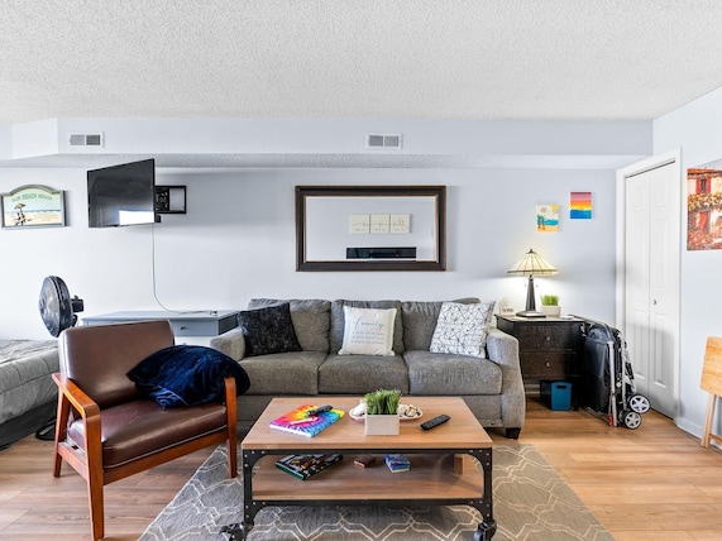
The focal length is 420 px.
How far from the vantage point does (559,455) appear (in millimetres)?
2586

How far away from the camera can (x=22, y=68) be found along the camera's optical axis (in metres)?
2.55

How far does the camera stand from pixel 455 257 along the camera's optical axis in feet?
12.7

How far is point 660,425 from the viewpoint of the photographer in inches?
120

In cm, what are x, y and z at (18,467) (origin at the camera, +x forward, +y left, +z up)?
(256, 206, -118)

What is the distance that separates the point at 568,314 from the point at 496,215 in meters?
1.15

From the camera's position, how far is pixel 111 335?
250 cm

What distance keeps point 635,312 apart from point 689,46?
2242mm

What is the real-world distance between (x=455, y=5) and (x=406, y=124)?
59.4 inches

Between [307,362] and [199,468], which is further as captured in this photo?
[307,362]

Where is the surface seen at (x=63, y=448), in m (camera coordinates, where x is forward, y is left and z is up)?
(2.23, 1.56, -0.94)

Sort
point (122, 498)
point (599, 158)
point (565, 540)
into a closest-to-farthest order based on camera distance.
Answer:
1. point (565, 540)
2. point (122, 498)
3. point (599, 158)

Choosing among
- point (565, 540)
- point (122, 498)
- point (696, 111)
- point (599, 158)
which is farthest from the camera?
point (599, 158)

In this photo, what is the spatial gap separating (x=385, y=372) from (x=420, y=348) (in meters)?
0.62

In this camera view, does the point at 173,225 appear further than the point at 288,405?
Yes

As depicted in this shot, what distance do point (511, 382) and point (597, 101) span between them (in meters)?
2.12

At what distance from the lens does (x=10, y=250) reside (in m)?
3.97

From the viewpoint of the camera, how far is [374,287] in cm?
390

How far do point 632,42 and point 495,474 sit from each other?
2.49 meters

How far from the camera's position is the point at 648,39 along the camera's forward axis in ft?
7.10

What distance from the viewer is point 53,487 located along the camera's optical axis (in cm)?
232

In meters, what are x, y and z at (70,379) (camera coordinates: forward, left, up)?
(2.27, 1.56, -0.59)

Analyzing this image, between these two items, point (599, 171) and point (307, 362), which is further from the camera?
point (599, 171)
